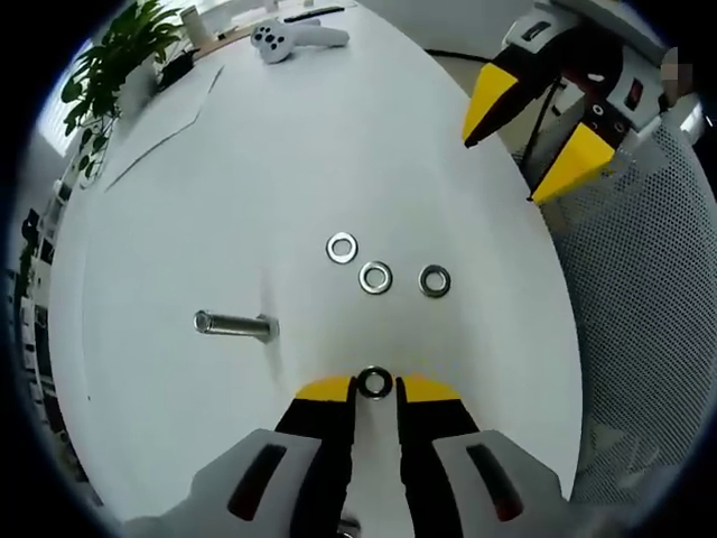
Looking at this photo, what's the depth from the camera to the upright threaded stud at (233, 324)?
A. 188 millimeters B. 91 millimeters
B
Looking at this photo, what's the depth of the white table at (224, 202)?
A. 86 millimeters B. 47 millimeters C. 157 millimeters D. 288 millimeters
C
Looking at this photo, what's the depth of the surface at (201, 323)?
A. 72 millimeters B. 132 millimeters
A
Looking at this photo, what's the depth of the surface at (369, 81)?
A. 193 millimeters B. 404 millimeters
A
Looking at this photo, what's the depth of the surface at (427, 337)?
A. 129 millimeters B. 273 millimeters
A
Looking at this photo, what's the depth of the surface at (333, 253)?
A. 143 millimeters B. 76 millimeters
A
